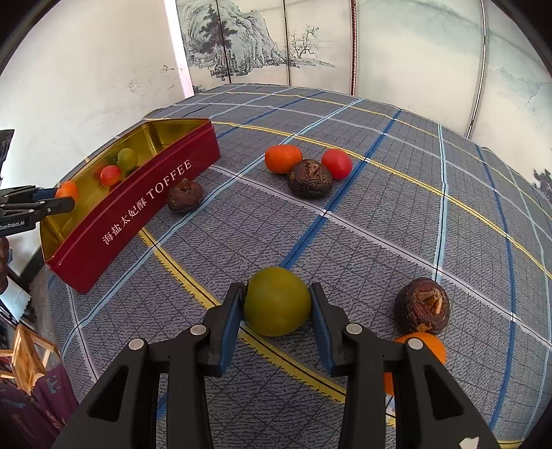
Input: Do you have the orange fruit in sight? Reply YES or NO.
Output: YES
